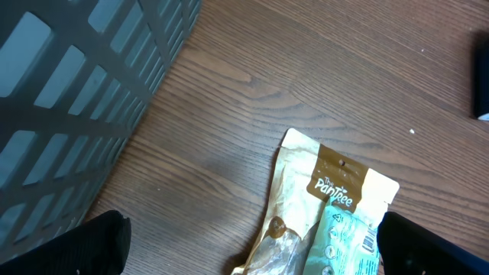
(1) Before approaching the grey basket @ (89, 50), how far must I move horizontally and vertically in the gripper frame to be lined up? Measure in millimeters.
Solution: Left 71 millimeters, then up 59 millimeters.
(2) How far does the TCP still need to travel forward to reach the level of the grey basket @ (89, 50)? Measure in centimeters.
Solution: Approximately 4.7 centimeters.
